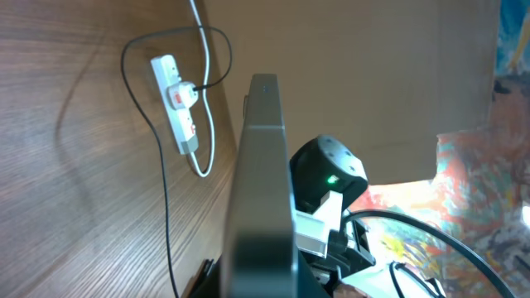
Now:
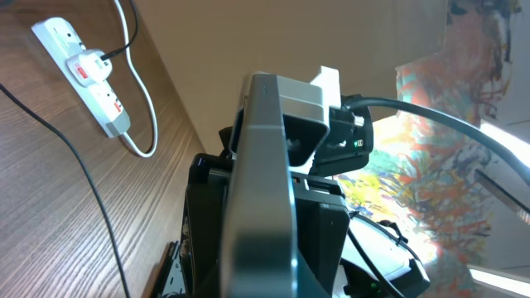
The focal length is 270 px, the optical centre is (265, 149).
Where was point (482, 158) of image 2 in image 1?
[523, 244]
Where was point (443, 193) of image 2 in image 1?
[475, 274]
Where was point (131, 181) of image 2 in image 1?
[188, 195]
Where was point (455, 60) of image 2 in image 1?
[497, 136]
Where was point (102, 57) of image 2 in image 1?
[193, 89]
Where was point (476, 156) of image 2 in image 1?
[516, 240]
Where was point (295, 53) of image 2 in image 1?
[344, 108]
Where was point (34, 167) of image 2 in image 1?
[131, 166]
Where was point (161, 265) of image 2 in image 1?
[196, 278]
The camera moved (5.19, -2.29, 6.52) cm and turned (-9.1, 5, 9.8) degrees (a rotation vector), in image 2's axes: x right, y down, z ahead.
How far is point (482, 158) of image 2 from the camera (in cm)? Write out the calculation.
In image 1: (523, 244)
Lens distortion: small
Without the rotation = (523, 244) rotated by (9.1, -5, -9.8) degrees = (483, 155)
Disparity in y = 155 - 158 = -3 px, too small to triangulate
Depth ≈ 250.3 cm
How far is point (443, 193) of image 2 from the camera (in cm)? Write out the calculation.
In image 1: (475, 274)
Lens distortion: small
Without the rotation = (475, 274) rotated by (9.1, -5, -9.8) degrees = (444, 189)
Disparity in y = 189 - 193 = -4 px, too small to triangulate
Depth ≈ 270.9 cm
